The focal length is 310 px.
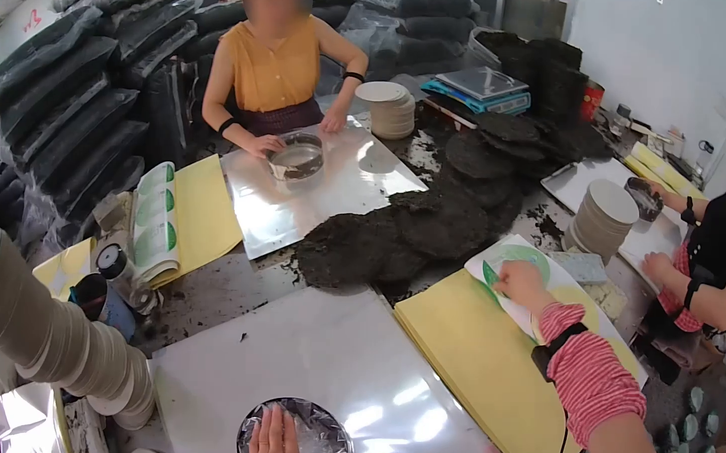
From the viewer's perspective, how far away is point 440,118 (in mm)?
1086

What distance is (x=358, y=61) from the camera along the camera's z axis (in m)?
1.041

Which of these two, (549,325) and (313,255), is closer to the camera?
(549,325)

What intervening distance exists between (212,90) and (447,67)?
1933 millimetres

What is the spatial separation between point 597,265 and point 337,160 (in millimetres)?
800

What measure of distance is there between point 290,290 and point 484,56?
5.171 feet

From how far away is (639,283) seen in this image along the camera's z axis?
57.9 cm

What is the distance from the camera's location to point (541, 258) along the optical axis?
1.982ft

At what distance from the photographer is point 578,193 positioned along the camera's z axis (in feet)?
2.671

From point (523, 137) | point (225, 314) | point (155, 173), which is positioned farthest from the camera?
point (155, 173)

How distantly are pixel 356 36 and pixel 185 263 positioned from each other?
1.710 meters

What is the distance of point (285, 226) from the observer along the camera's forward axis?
0.762 metres

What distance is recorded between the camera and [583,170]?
0.936 meters

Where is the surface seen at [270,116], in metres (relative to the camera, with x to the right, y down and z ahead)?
(-0.332, -0.387, 1.016)

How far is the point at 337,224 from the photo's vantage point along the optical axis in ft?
2.298

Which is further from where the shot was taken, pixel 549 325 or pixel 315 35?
pixel 315 35

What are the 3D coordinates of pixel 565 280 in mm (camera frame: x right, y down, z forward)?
(421, 118, 541)

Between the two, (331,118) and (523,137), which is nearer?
(523,137)

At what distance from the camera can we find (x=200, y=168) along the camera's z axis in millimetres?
938

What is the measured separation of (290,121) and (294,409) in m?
0.916

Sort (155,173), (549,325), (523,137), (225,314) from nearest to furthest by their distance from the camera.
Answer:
(549,325)
(225,314)
(523,137)
(155,173)

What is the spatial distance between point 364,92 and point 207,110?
551mm

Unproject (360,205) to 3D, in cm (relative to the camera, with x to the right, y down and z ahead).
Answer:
(-0.7, -5.4, 78.8)
